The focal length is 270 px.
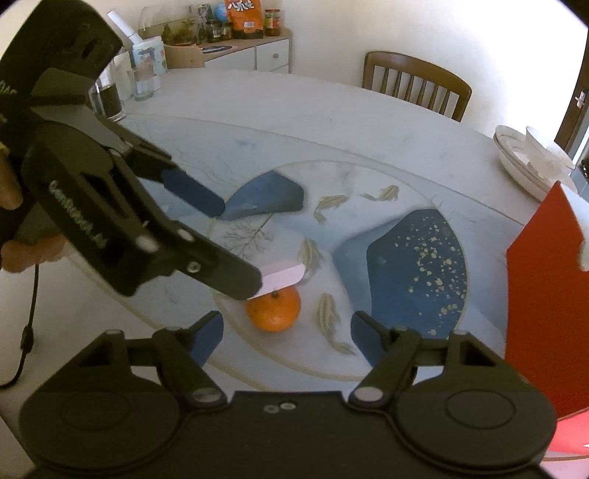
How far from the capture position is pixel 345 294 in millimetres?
209

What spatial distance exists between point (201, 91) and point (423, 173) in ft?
1.536

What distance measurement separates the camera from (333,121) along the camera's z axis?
395 millimetres

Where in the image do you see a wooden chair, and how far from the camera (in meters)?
(421,67), 0.805 meters

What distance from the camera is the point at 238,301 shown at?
0.203 meters

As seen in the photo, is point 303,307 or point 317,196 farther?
point 317,196

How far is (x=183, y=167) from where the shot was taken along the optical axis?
12.28 inches

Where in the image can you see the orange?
(274, 310)

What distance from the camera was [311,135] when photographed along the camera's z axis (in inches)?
14.23

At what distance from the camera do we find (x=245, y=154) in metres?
0.328

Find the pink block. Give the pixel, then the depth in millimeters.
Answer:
(284, 275), 173 millimeters

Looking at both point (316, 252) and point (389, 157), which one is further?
point (389, 157)

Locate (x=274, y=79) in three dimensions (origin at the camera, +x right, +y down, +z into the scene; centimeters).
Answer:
(-3.2, -38.8, 53.0)

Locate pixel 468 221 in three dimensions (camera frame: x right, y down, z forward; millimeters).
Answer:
(208, -36, 267)

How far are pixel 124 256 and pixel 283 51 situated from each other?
1258 millimetres

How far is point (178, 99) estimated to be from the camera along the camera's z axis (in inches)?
18.54

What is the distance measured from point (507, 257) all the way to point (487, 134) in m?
1.053

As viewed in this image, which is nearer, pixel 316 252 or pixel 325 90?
pixel 316 252

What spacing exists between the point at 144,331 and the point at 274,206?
0.166 metres

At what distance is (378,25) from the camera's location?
0.783 metres
